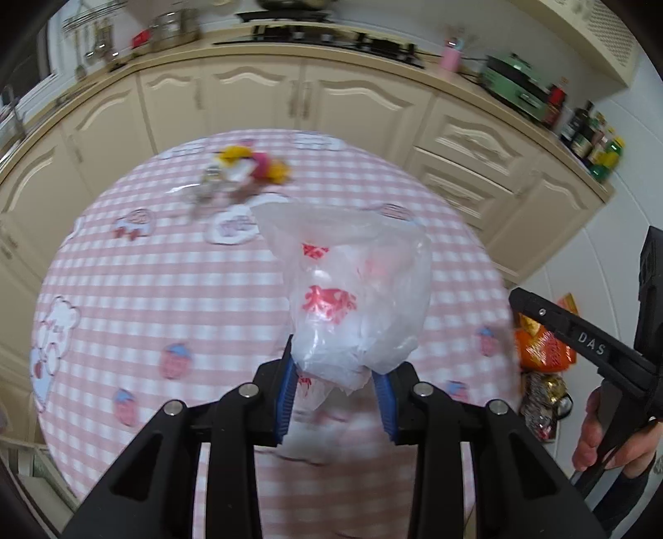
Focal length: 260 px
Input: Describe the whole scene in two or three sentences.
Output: A black gripper holds a crumpled, whitish translucent plastic bag with red markings over a table covered by a pink and white checked cloth. Cream kitchen cabinets with a counter curve around the background, with a stove, a pot and bottles on top. At the right, a hand holds another black device beside some shiny packets.
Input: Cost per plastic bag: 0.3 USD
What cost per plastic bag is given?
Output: 0.3 USD
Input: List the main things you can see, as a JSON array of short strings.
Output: ["black gripper", "plastic bag with red markings", "table with pink checked cloth", "cream cabinets", "countertop", "gas stove", "metal pot", "green appliance", "bottles", "orange packet", "hand", "hanging utensils"]
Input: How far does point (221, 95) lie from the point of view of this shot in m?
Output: 0.692 meters
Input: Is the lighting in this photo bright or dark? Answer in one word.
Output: Bright
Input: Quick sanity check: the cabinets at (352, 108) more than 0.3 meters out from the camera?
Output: yes
